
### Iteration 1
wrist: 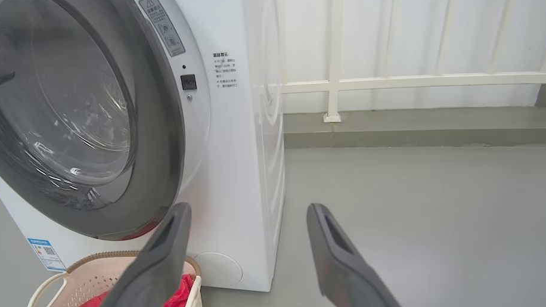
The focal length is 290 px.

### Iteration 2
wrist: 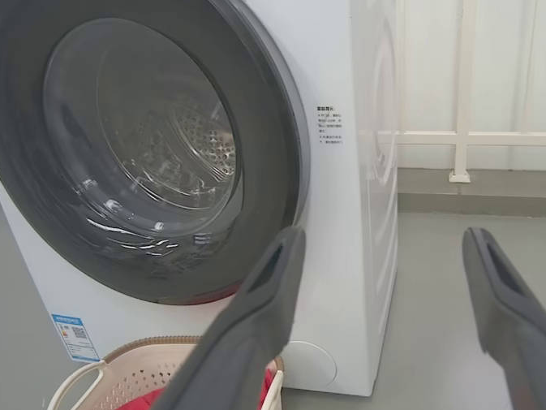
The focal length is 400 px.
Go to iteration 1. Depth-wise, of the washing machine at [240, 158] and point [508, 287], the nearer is the washing machine at [240, 158].
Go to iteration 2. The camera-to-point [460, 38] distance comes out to 125.0 cm.
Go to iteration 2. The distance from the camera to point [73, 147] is 69.1 cm.
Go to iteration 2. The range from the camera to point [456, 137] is 129.5 cm.
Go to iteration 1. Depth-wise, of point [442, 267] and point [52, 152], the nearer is point [52, 152].
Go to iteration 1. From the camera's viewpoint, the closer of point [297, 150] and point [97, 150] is point [97, 150].
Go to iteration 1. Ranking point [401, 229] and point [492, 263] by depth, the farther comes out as point [401, 229].
